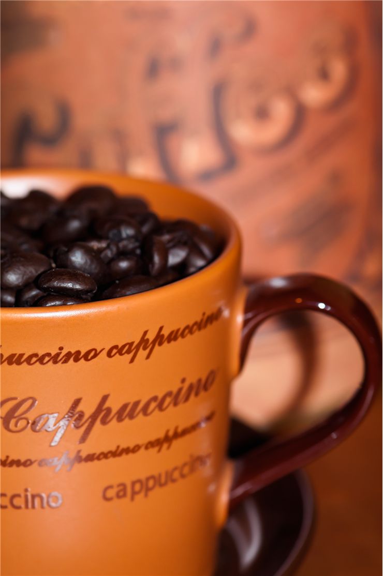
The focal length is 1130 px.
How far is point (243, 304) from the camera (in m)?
0.250
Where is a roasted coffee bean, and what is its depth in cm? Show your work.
Location: (67, 283)
Edges: (38, 279), (96, 286)
Span in the image = √((96 − 38)² + (286 − 279)²) = 58 px
Actual span ≈ 1.2 cm
Distance from the camera = focal length × actual span / span in the image = 1130 × 1.2 / 58 = 23.4 cm
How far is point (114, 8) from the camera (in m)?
0.288
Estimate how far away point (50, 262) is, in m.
0.236
